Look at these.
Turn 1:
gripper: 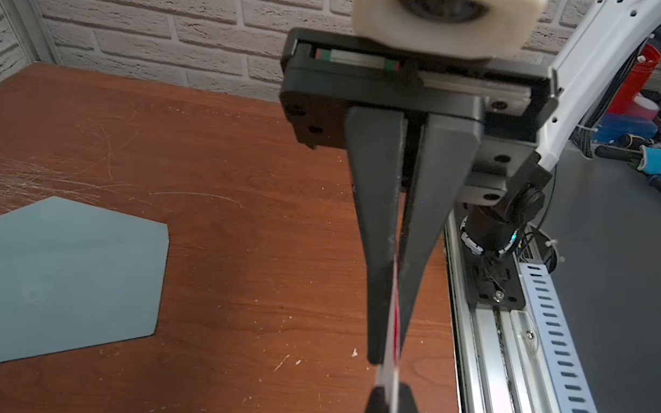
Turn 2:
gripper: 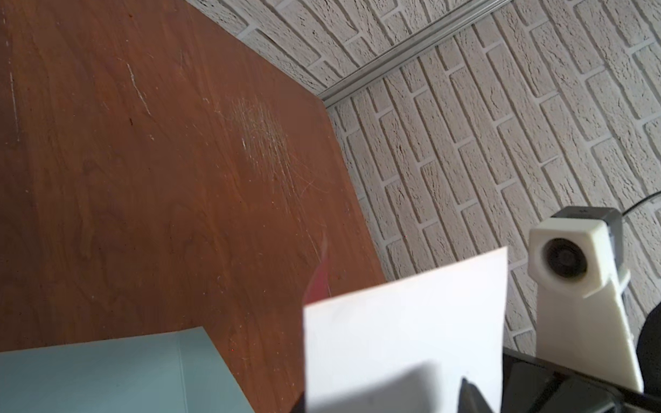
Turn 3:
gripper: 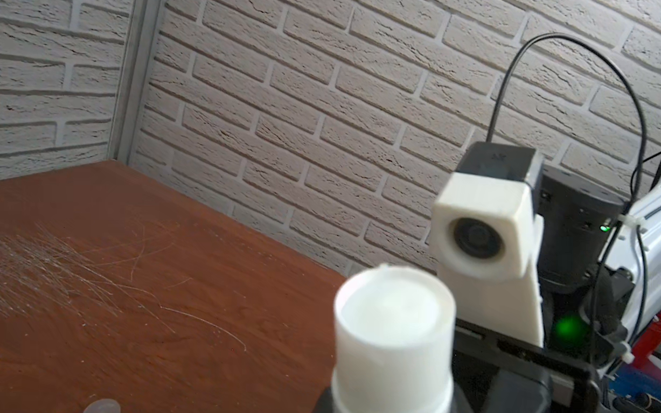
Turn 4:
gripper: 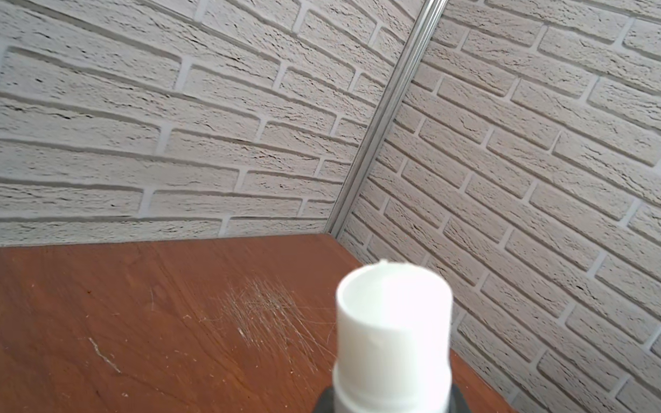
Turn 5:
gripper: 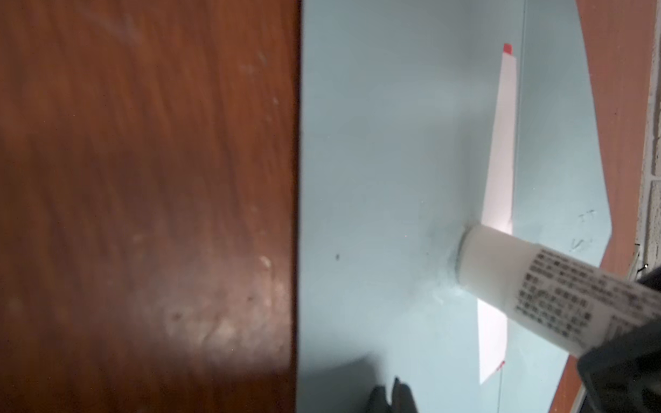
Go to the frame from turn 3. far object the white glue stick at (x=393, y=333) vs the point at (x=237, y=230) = point at (x=237, y=230)
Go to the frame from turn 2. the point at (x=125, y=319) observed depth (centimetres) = 29.3
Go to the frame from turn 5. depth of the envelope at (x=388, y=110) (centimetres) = 8.7
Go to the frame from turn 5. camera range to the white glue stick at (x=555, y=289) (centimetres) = 9.5
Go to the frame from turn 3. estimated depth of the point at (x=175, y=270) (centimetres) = 55.7
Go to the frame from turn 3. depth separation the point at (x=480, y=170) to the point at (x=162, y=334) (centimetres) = 32.7
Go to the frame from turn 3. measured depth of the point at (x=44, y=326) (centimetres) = 42.3
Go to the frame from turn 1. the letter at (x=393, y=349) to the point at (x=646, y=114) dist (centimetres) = 90.9
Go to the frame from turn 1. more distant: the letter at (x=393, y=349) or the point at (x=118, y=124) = point at (x=118, y=124)
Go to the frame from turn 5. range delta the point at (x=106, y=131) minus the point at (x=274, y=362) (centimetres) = -2.2
